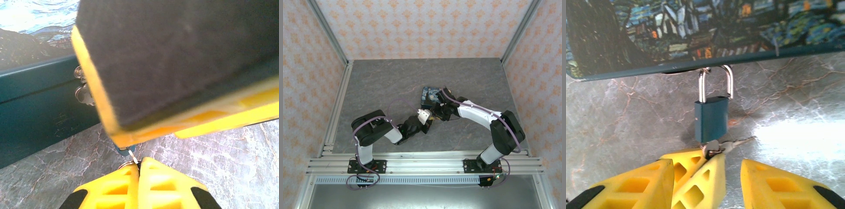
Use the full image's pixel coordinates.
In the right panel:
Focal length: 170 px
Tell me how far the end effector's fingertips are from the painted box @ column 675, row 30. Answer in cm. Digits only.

7.0

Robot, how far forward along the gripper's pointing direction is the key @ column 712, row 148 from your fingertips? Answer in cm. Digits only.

1.9

